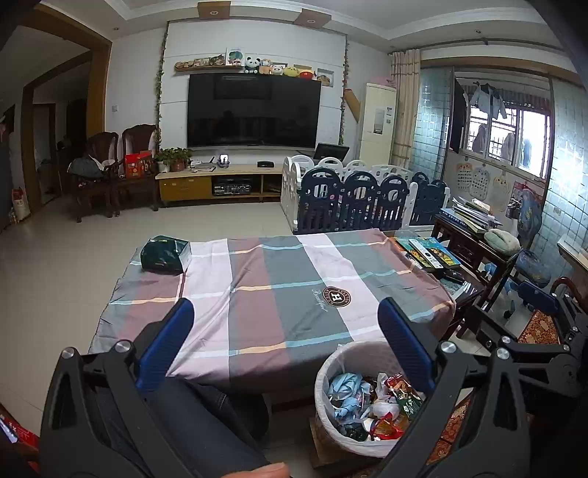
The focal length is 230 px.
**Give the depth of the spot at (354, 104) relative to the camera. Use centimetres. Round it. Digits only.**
274

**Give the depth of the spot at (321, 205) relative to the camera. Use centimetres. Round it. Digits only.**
191

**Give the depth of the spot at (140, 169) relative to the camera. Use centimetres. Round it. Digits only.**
210

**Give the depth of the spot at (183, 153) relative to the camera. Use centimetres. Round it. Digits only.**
230

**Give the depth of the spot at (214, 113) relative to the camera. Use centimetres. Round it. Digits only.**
239

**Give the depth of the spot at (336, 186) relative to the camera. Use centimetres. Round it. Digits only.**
185

